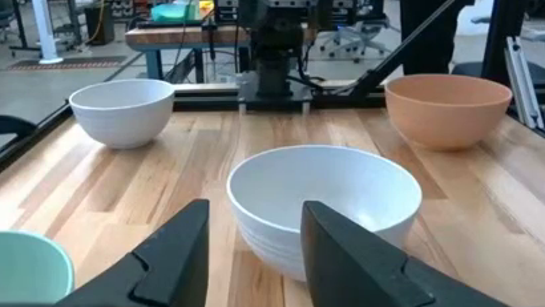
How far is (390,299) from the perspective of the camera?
0.07 m

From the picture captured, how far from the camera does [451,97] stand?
0.65m

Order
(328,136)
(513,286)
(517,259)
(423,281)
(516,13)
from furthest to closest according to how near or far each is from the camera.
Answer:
(516,13), (328,136), (517,259), (513,286), (423,281)

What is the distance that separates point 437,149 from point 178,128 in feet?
1.24

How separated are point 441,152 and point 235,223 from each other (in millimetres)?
309

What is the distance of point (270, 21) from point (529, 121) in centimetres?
41.1

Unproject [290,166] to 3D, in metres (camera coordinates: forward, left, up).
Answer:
(0.431, -0.016, -0.013)

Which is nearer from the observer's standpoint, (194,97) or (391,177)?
(391,177)

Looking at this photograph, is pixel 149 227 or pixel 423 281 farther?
pixel 149 227

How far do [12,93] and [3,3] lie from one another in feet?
5.61

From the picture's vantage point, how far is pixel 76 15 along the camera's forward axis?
16.758 ft

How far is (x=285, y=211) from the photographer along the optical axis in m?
0.42

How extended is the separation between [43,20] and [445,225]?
5325 millimetres

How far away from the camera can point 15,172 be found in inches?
20.88

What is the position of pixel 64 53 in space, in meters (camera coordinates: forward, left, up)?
(5.234, 2.673, 1.281)

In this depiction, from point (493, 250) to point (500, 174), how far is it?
0.16m

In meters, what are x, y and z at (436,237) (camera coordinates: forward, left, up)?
(0.413, -0.148, -0.076)

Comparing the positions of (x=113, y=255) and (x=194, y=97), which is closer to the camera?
(x=113, y=255)

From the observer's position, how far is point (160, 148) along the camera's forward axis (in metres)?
0.60

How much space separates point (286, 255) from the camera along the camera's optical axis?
321mm

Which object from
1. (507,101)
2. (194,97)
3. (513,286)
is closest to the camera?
(513,286)

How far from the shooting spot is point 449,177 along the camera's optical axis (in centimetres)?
52.3

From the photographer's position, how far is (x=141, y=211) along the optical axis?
1.472ft
